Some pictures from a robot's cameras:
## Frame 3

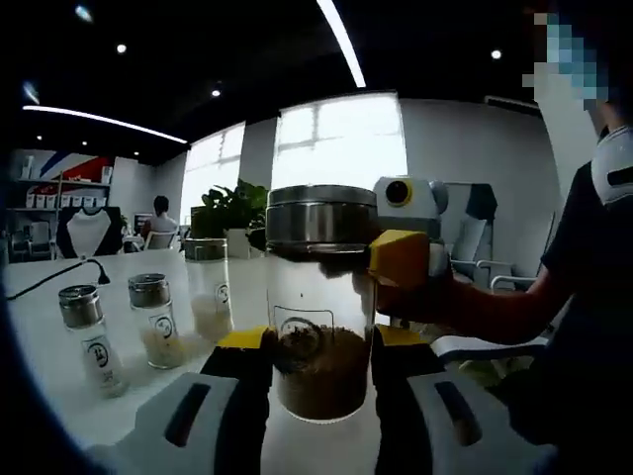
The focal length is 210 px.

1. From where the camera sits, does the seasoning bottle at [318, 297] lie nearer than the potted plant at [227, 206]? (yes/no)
Yes
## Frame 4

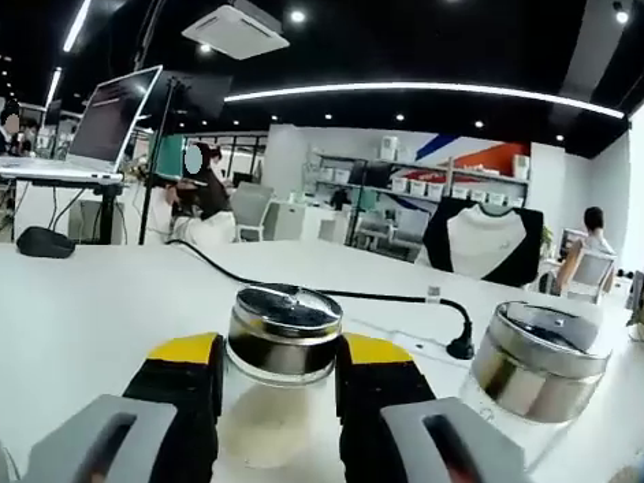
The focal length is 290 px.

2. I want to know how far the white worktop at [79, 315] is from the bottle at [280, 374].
About 23 centimeters
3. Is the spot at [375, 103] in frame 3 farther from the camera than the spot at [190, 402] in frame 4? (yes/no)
Yes
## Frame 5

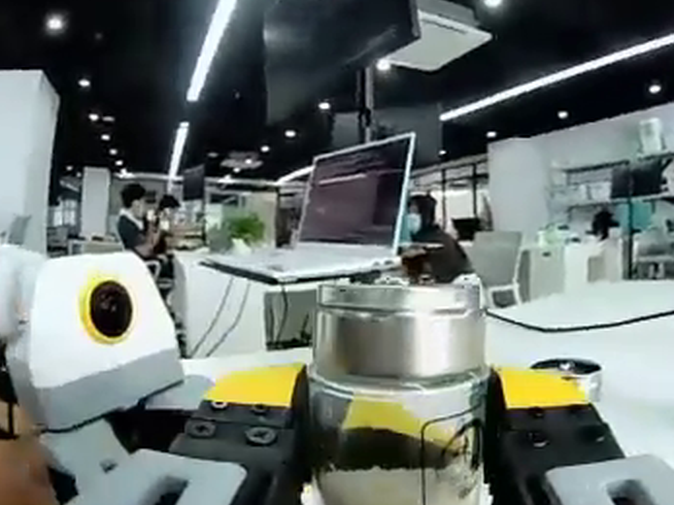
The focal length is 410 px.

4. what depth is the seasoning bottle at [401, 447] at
About 9 centimeters
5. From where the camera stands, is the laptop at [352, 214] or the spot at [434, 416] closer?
The spot at [434, 416]
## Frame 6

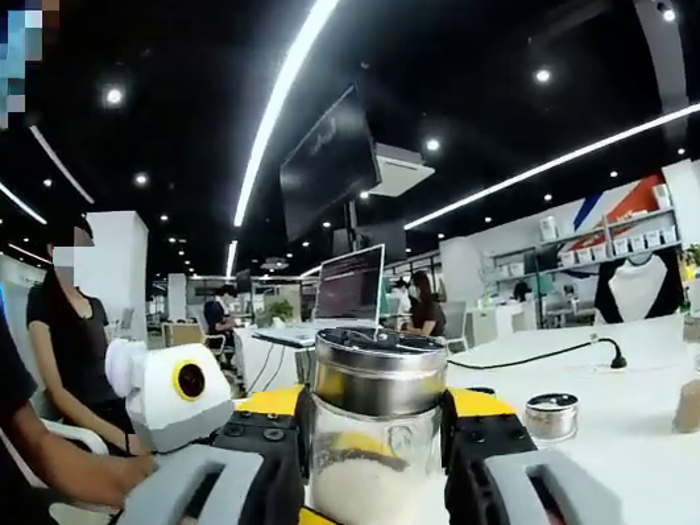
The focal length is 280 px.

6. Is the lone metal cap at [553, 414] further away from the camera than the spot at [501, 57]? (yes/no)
No
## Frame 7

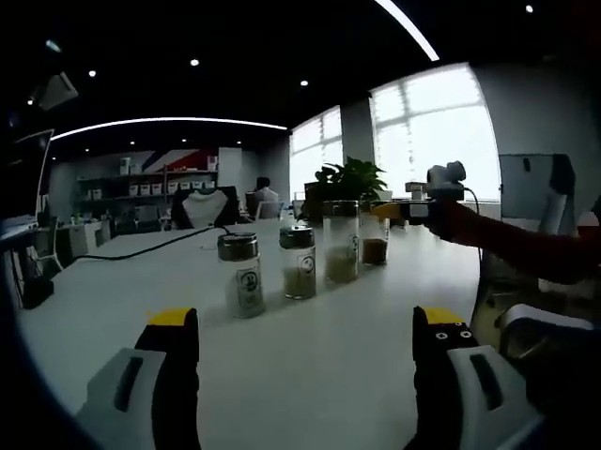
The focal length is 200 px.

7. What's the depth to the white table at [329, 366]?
About 12 centimeters
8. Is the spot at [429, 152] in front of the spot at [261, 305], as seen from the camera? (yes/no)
No
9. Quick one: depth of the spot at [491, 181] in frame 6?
About 413 centimeters
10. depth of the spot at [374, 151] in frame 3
About 228 centimeters
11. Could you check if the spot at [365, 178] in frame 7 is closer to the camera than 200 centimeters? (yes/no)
Yes
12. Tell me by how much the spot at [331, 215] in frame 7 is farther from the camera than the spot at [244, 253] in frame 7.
About 10 centimeters
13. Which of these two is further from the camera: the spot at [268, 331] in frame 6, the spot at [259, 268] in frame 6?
The spot at [259, 268] in frame 6
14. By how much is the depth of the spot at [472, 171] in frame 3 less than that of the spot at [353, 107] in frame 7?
89 centimeters
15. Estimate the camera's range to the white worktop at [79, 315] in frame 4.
About 19 centimeters
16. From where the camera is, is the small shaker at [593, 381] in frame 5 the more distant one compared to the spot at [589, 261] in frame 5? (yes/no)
No
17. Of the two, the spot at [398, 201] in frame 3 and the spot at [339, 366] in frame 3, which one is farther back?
The spot at [398, 201] in frame 3
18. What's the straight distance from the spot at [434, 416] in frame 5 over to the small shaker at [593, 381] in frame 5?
About 14 centimeters
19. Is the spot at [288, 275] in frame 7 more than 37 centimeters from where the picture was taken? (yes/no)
No
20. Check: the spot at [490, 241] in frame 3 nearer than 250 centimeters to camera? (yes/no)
Yes
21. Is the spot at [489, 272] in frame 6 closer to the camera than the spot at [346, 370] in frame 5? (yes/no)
No
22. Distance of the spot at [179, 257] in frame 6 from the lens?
About 604 centimeters
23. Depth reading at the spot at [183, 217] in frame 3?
About 345 centimeters
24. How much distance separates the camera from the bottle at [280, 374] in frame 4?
About 10 centimeters
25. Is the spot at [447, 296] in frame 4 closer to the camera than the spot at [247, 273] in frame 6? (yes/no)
Yes
